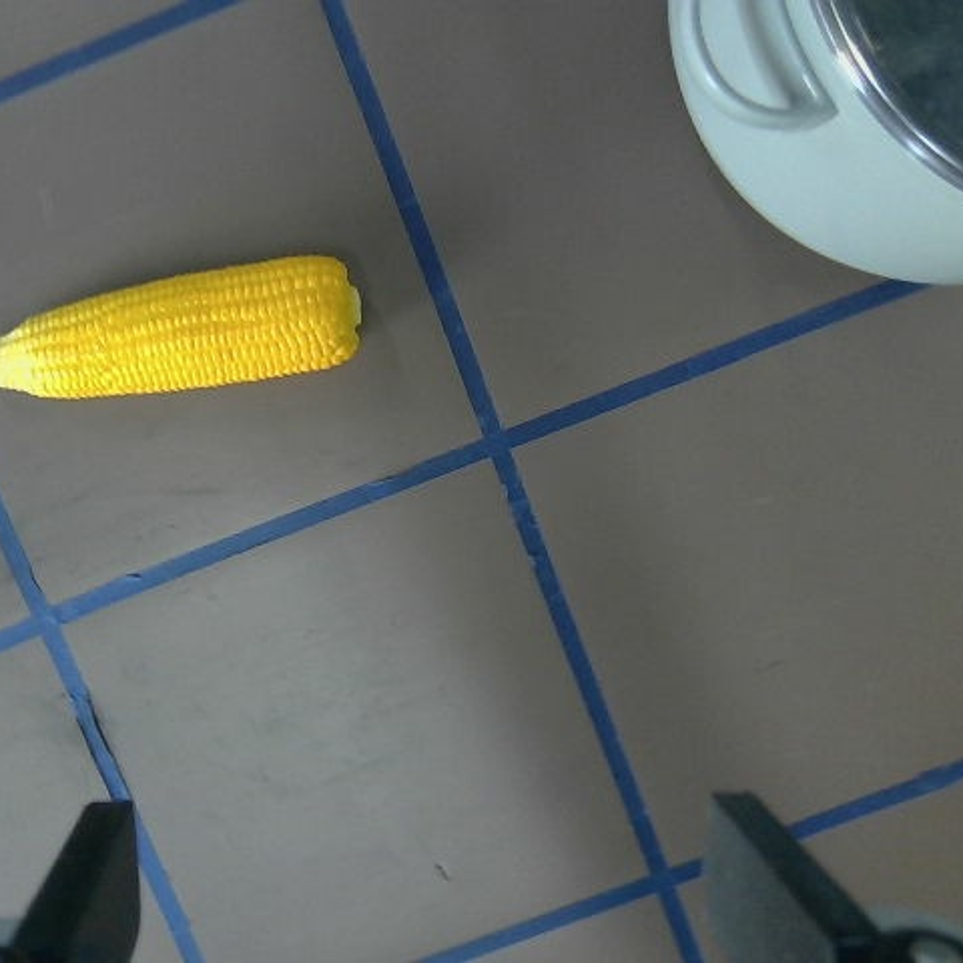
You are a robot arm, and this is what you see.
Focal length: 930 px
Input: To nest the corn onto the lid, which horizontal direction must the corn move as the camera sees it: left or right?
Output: right
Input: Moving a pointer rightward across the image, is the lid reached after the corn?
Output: yes
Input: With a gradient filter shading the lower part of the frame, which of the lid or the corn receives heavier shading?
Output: the corn
